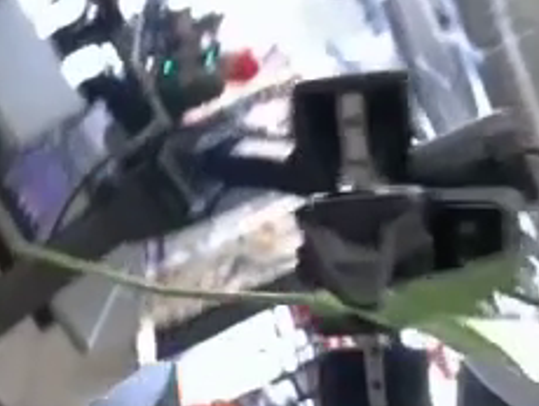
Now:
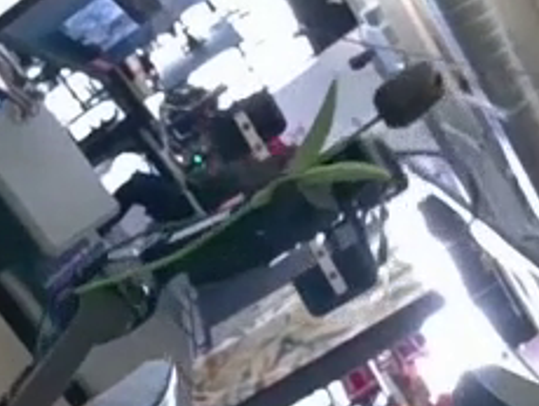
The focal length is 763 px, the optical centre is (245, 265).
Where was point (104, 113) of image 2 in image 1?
[74, 5]
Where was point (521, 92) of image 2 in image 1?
[499, 35]
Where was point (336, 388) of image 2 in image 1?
[282, 312]
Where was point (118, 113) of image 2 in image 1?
[89, 7]
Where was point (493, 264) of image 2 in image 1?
hidden
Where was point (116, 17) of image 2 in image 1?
out of view
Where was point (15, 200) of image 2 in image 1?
out of view
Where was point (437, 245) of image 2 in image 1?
hidden
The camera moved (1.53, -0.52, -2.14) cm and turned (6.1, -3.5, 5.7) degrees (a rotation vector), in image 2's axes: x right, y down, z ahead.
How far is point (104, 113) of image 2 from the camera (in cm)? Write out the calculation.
In image 1: (74, 5)
Lens distortion: small
Without the rotation = (74, 5) rotated by (-6.1, 3.5, -5.7) degrees = (107, 110)
Shift in x = 107 - 104 = 3 px, too small to triangulate
Depth by eye ≈ 359.9 cm
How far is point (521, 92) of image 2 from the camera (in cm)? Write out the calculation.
In image 1: (499, 35)
Lens distortion: small
Without the rotation = (499, 35) rotated by (-6.1, 3.5, -5.7) degrees = (524, 91)
Shift in x = 524 - 521 = 3 px, too small to triangulate
Depth by eye ≈ 438.3 cm
